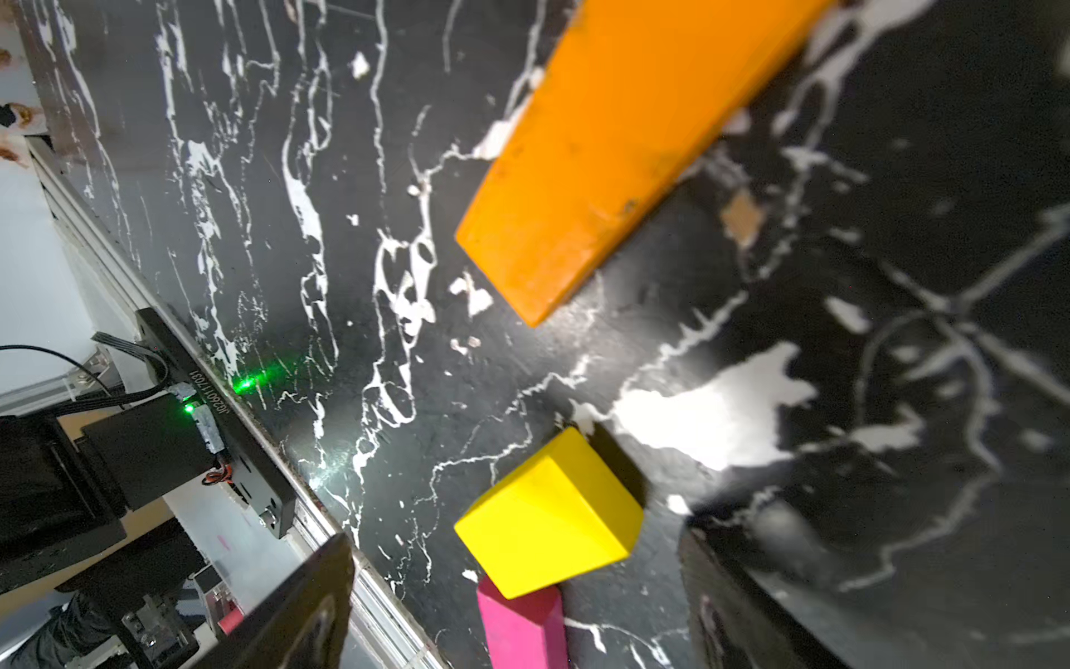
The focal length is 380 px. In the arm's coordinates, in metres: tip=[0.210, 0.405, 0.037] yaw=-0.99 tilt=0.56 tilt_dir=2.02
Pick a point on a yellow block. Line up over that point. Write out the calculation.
Yellow block: at (550, 515)
Spot straight below the gripper: (544, 519)
Error right in the picture ≈ 0.002 m
Error up in the picture ≈ 0.003 m
Picture right, in the arm's axes = (cos(yaw), sin(yaw)) = (cos(-0.99), sin(-0.99)) = (0.549, -0.836)
Picture up, in the arm's axes = (-sin(yaw), cos(yaw)) = (0.836, 0.549)
Move = error right × picture right + error up × picture up = 0.002 × (0.549, -0.836) + 0.003 × (0.836, 0.549) = (0.004, 0.000) m
New position = tip + move = (0.210, 0.405) + (0.004, 0.000) = (0.214, 0.405) m
Length of the move = √(0.004² + 0.000²) = 0.004 m
Already lined up (within 0.02 m)? 0.004 < 0.02, so yes
